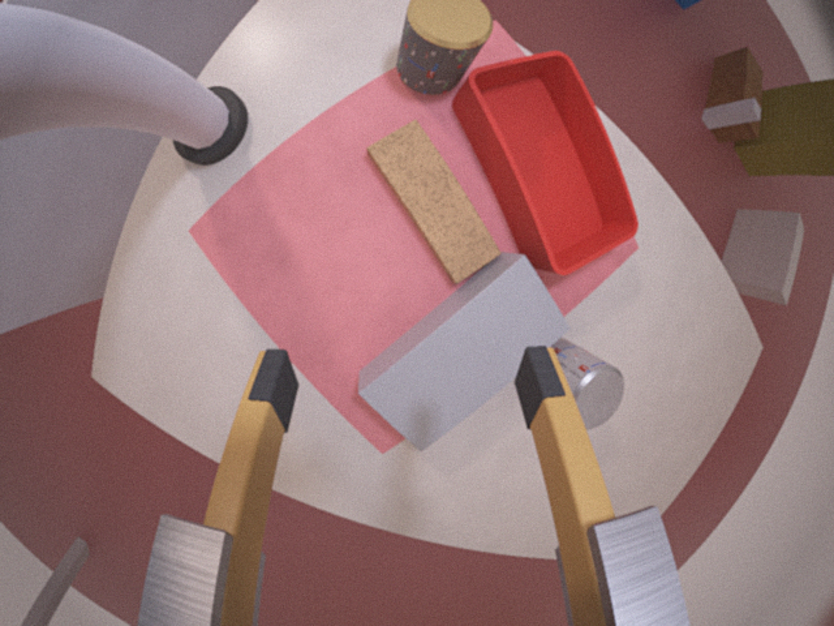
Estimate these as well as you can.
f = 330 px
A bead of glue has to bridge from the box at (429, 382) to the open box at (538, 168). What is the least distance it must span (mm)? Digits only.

14

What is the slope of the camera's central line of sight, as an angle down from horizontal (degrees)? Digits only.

75

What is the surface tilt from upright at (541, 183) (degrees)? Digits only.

90

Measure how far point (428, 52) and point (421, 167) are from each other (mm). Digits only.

114

